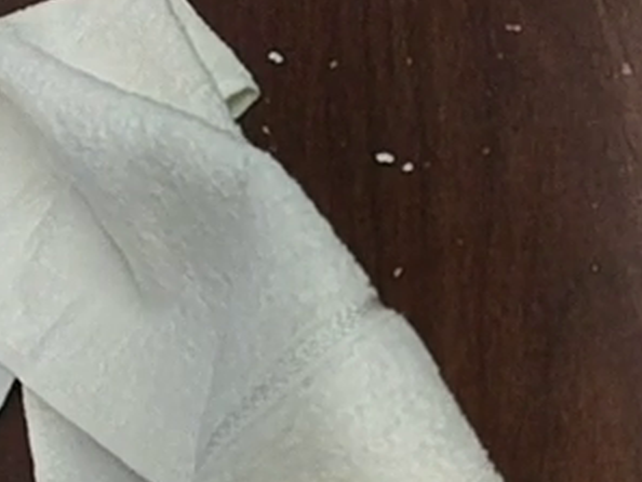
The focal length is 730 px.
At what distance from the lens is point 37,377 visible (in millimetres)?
211

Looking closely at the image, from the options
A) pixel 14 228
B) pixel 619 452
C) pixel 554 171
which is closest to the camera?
pixel 619 452

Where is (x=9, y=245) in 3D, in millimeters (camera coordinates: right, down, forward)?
(-103, 0, 226)

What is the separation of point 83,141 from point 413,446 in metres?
0.118

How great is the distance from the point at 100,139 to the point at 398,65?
8.4 cm

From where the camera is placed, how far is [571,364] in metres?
0.167

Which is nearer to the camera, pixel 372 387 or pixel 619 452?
pixel 372 387

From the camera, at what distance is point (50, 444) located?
0.214 meters

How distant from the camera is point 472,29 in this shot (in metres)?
0.198

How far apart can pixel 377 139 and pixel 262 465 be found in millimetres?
98

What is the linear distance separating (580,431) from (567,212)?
0.055 meters

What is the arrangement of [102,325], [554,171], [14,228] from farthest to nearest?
1. [14,228]
2. [102,325]
3. [554,171]

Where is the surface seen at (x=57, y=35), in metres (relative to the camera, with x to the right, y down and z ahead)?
(-0.085, -0.066, 0.218)

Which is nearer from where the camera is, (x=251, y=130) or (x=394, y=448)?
(x=394, y=448)

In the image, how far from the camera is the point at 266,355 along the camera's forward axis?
15.0cm

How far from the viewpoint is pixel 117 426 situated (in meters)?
0.195

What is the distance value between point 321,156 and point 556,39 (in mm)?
73

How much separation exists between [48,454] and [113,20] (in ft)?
0.447

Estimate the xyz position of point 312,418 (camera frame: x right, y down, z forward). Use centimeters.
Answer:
(-0.2, 3.3, 13.3)

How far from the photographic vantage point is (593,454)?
0.160 metres

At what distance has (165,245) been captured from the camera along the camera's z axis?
0.607 feet

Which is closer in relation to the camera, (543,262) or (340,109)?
(543,262)

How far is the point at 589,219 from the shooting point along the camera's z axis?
0.174 metres
